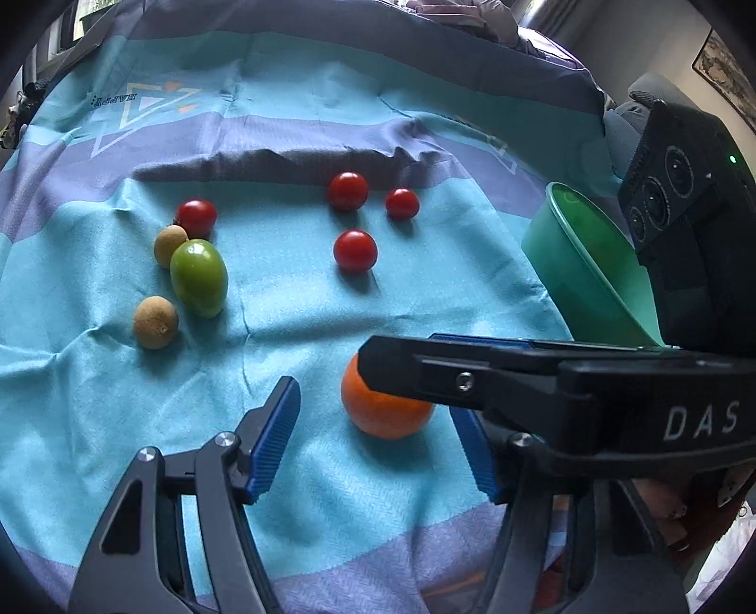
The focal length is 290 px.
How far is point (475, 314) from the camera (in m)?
0.21
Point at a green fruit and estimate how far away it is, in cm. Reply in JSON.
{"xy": [198, 269], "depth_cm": 12.6}
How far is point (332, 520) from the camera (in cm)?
10.0
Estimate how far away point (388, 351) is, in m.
0.09
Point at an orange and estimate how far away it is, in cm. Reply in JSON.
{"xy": [387, 416], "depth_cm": 11.5}
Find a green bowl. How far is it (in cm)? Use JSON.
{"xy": [591, 274], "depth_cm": 16.3}
